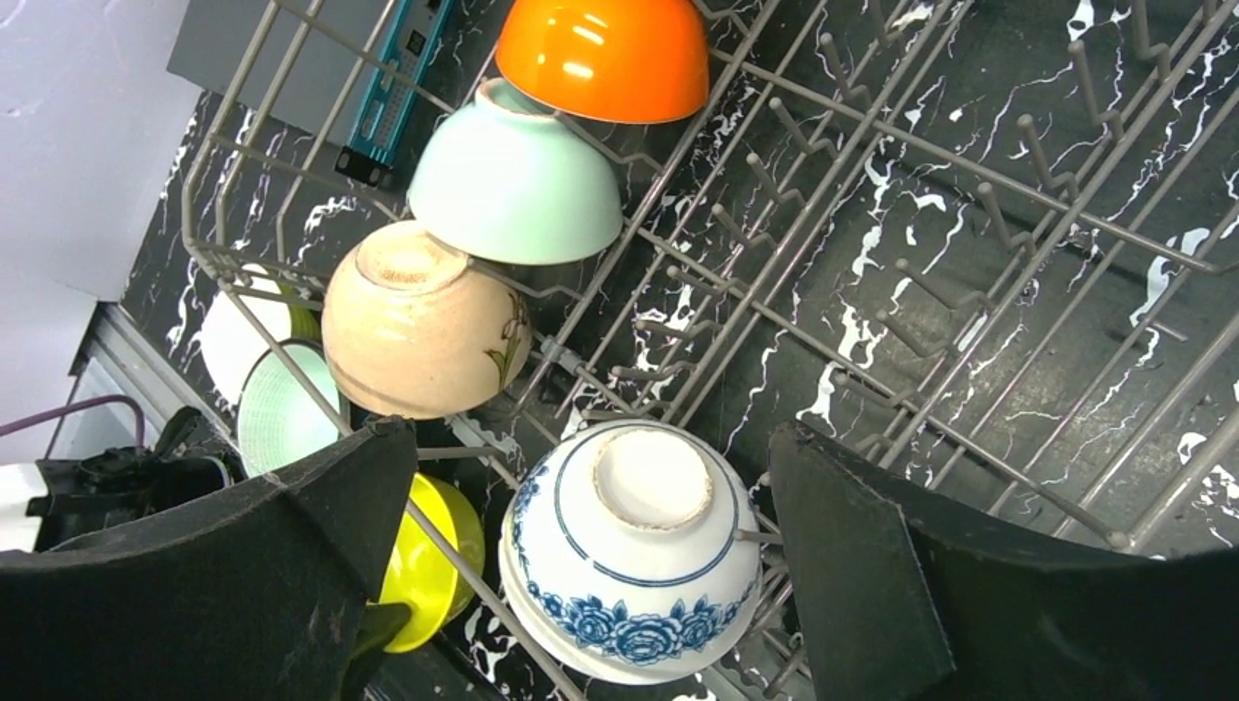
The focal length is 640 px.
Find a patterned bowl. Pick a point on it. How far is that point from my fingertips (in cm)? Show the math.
Where the fingertips would meet: pixel (587, 432), depth ≈ 14.9 cm
Patterned bowl: pixel (639, 573), depth ≈ 23.3 cm
Forward = object depth - fingertip depth = 23.3 - 14.9 = 8.4 cm
Right of the fingertips ≈ 1.5 cm
Down from the fingertips ≈ 6.2 cm
Total distance = √(forward² + right² + down²) = √(8.4² + 1.5² + 6.2²) = 10.5 cm
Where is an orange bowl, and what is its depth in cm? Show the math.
Location: (604, 57)
Opposite edges: (497, 62), (707, 62)
Size in pixels = 707 - 497 = 210 px
Actual size ≈ 10.7 cm
Depth = focal length × actual size / size in pixels = 640 × 10.7 / 210 = 32.6 cm
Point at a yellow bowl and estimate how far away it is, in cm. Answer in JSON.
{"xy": [424, 583], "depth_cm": 38.4}
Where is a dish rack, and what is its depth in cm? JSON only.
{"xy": [659, 390], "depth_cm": 39.6}
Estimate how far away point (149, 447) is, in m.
0.64
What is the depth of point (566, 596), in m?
0.24
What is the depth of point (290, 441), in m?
0.47
